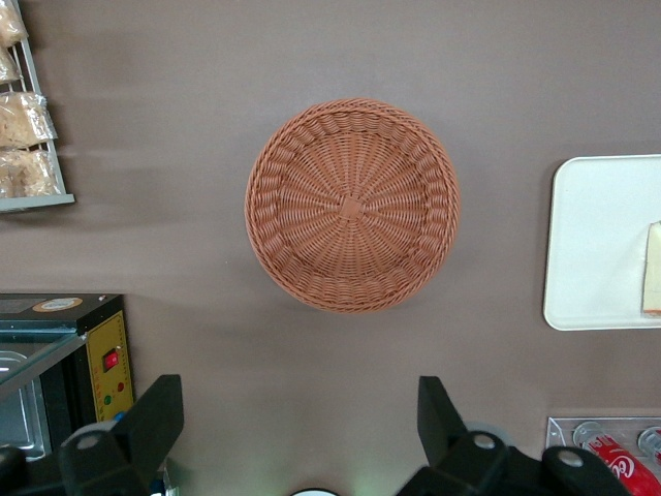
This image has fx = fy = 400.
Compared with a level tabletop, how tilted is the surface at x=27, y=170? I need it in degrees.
13

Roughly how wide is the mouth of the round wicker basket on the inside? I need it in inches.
11

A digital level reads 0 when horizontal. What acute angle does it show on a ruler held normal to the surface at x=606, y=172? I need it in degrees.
89

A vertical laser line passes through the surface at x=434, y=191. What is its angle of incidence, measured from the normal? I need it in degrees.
58

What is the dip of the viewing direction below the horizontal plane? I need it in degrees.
79

